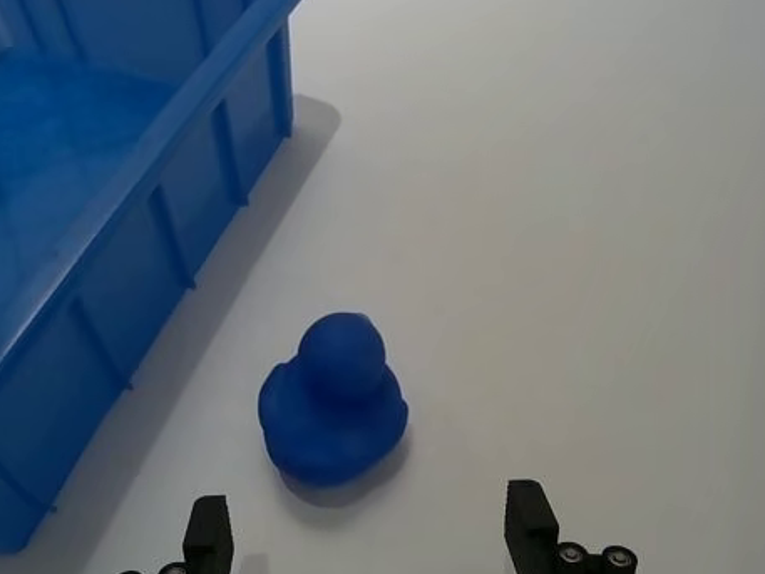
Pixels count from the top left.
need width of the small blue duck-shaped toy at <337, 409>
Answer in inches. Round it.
~2 inches

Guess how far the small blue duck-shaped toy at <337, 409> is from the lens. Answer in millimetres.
~199 millimetres

